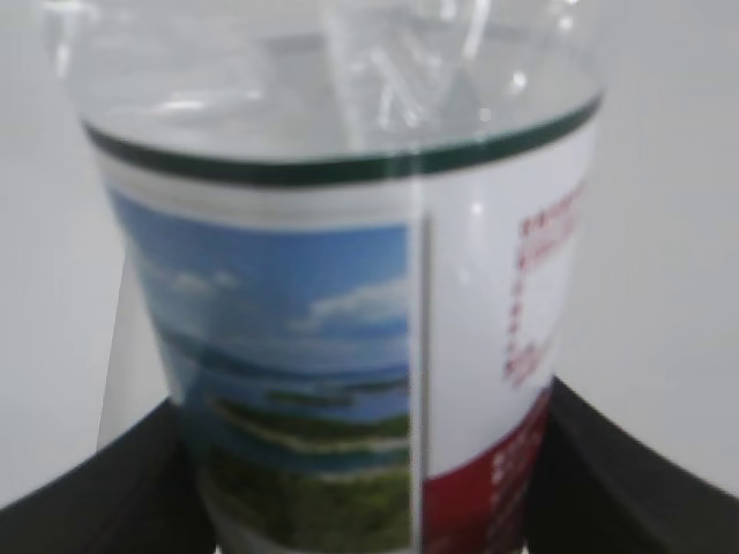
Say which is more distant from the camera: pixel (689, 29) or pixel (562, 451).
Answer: Comparing pixel (562, 451) and pixel (689, 29), the more distant object is pixel (689, 29).
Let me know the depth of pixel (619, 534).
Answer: Pixel (619, 534) is at a depth of 6.9cm.
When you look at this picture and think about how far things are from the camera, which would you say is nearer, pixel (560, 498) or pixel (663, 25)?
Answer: Of pixel (560, 498) and pixel (663, 25), nearest the camera position is pixel (560, 498).
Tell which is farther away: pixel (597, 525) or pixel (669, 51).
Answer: From the camera's viewpoint, the farther of pixel (597, 525) and pixel (669, 51) is pixel (669, 51).
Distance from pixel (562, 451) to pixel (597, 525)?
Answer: distance from pixel (597, 525) to pixel (562, 451) is roughly 1.3cm
